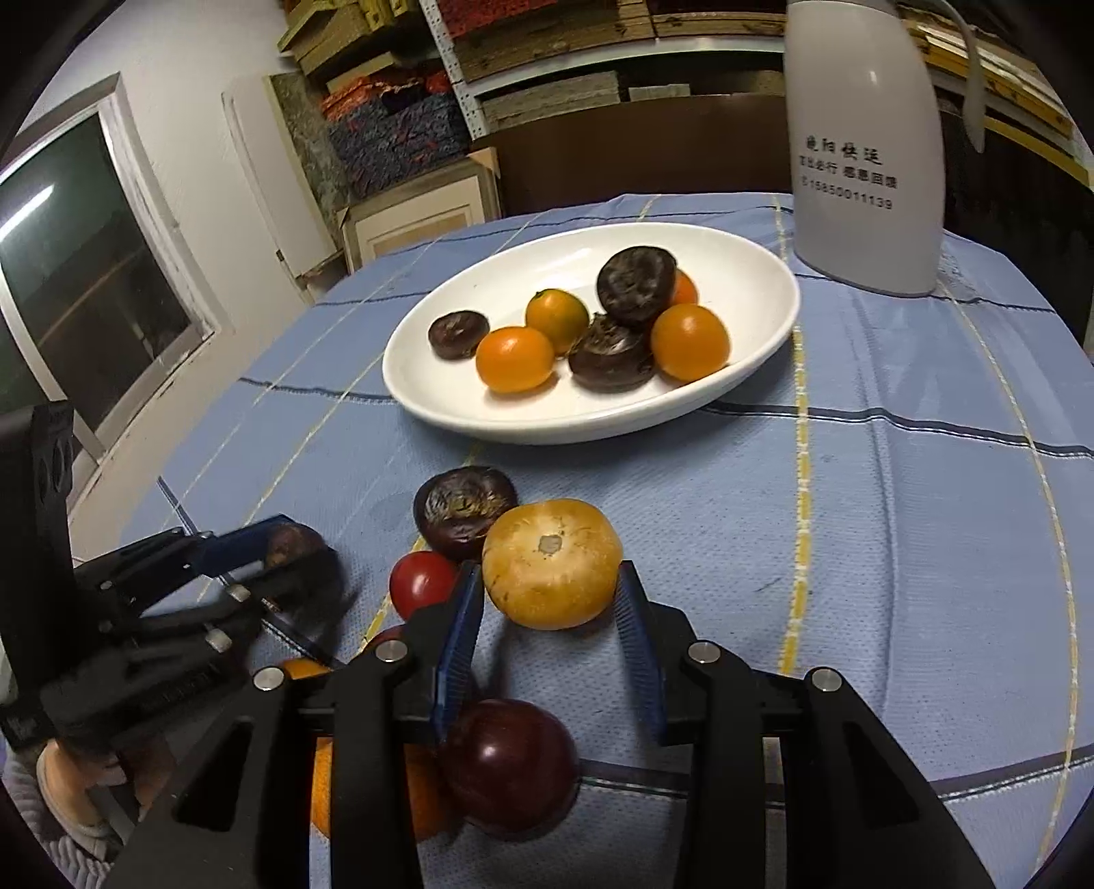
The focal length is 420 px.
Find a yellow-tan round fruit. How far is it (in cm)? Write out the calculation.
Location: (552, 556)
Endpoints: (482, 564), (619, 564)
Apparent size = 619 - 482 = 137 px
Physical size ~ 3.9 cm
Distance = focal length * physical size / apparent size = 420 * 3.9 / 137 = 12.0 cm
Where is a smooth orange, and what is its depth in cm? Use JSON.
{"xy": [689, 340], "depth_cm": 17.1}
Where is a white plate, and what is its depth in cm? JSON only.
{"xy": [742, 282], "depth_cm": 23.2}
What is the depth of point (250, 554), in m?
0.16
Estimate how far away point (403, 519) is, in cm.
19.3
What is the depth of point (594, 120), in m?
0.78
